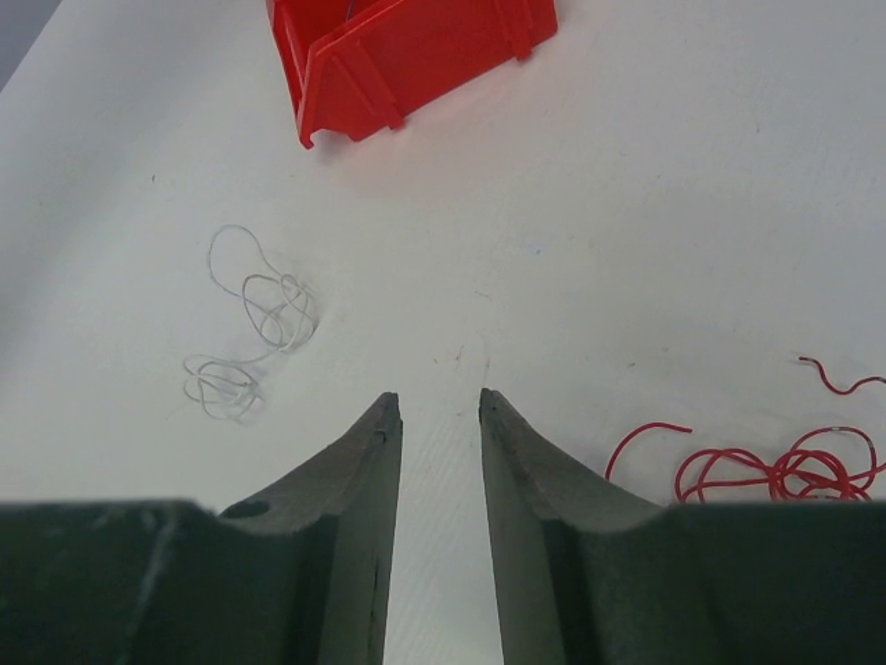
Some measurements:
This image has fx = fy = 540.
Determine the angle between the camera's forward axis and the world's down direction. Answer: approx. 28°
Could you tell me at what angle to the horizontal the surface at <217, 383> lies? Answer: approx. 1°
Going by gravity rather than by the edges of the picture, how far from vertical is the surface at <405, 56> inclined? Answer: approx. 7°
